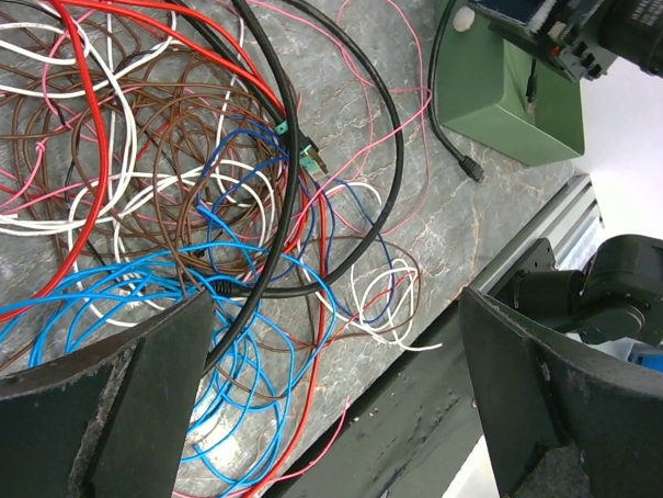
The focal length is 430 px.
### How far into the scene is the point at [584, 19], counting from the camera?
261 millimeters.

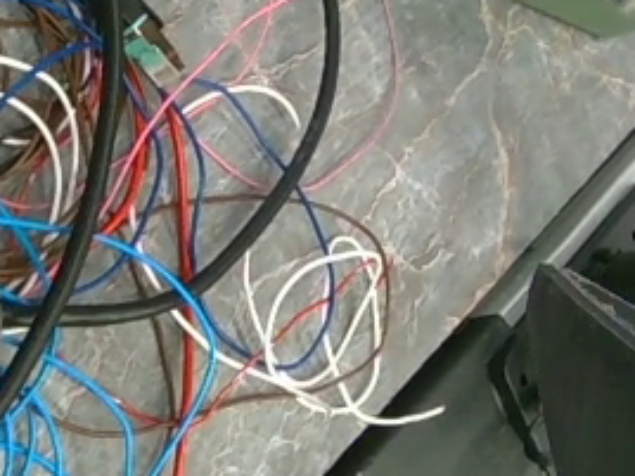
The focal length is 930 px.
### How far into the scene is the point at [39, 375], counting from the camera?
251 millimeters.

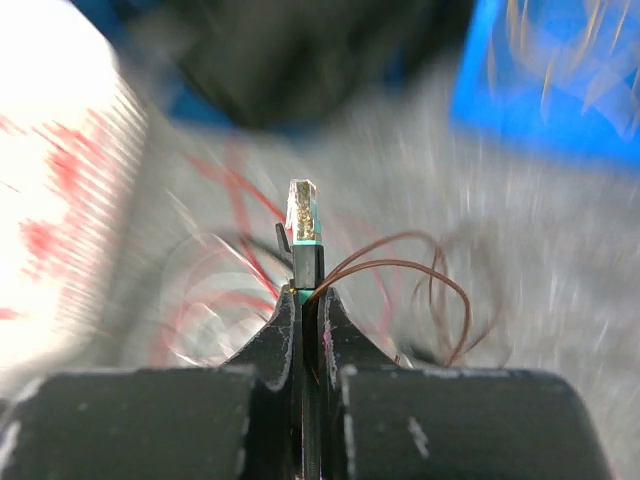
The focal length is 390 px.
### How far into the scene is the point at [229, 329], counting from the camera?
370 millimeters.

